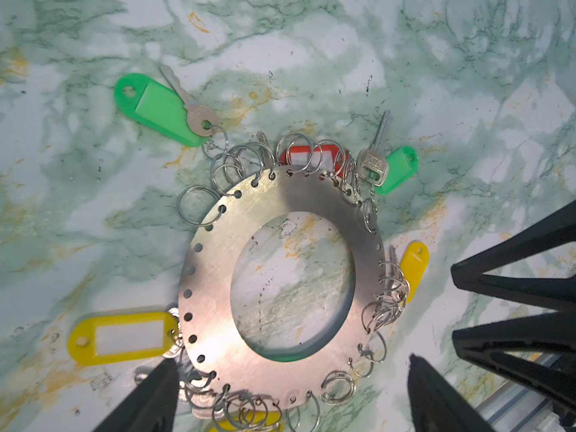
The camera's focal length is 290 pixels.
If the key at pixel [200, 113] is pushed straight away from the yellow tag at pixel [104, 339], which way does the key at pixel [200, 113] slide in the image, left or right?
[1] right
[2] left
[1] right
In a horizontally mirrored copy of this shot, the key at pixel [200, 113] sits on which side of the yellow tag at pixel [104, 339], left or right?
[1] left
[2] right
[1] left
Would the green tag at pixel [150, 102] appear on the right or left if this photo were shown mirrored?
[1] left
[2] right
[2] right
